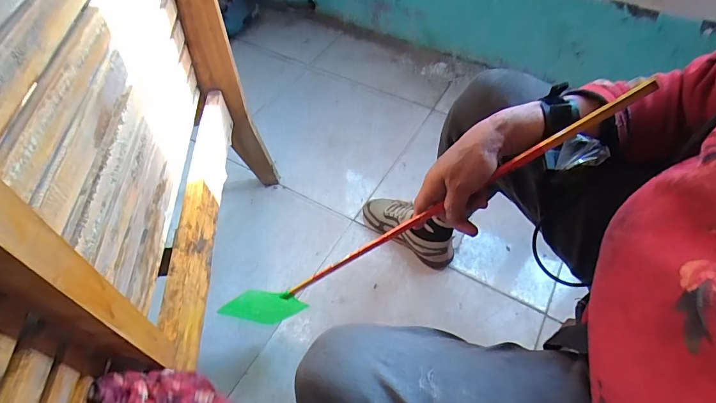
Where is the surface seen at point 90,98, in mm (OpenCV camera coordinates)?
(-272, -105, 387)

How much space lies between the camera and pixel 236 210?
99.1cm

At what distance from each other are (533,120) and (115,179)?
473mm

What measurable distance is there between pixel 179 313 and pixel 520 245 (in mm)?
768

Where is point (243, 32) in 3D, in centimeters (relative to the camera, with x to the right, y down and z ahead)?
(-39.0, -57.6, 129.9)

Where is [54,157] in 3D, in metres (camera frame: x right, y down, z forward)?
(-0.268, -0.039, 0.335)

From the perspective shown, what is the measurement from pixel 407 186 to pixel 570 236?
23.00 inches

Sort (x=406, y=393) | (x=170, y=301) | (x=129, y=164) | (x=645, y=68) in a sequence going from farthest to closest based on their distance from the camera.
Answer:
(x=645, y=68), (x=170, y=301), (x=129, y=164), (x=406, y=393)

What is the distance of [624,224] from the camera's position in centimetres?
29.8

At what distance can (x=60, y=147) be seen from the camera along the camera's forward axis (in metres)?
0.344

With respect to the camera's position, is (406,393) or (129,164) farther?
(129,164)

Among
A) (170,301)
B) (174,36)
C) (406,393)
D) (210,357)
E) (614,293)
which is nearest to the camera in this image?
(614,293)

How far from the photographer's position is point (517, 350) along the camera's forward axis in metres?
0.419

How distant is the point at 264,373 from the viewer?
2.458 feet

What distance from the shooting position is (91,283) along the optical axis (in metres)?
0.311

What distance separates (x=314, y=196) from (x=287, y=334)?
14.45 inches

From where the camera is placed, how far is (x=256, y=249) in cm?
93.8

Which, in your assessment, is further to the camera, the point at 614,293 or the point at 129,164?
the point at 129,164

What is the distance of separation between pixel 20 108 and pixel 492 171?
1.430ft

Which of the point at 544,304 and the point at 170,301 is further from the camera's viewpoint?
the point at 544,304

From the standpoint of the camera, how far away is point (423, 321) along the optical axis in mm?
819

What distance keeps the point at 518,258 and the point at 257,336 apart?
0.627 metres

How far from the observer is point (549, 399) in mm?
349
